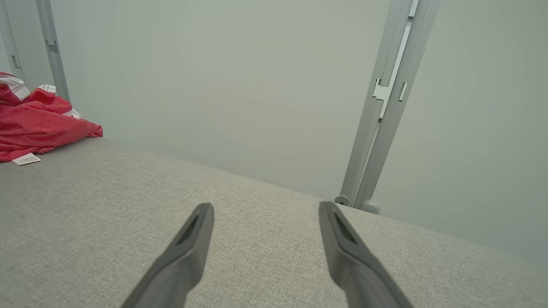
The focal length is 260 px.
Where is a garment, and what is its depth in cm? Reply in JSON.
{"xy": [8, 122], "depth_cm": 34.8}
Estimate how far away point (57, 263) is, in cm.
20.1
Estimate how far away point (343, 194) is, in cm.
63.4
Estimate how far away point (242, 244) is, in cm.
23.9
